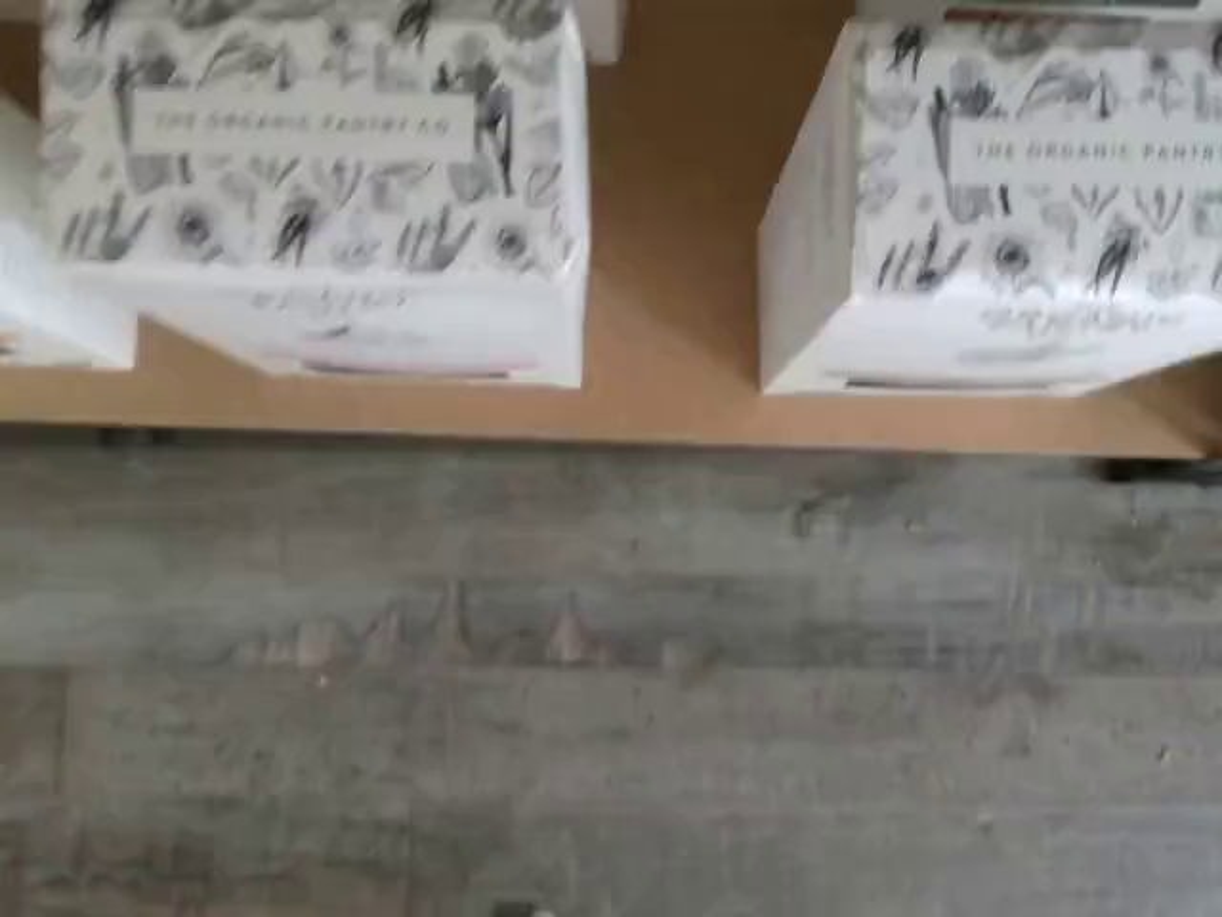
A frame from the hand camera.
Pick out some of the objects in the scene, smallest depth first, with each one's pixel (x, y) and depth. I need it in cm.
1. white patterned box: [1009, 207], 25.9 cm
2. white patterned box: [281, 186], 25.9 cm
3. white patterned box: [44, 319], 36.9 cm

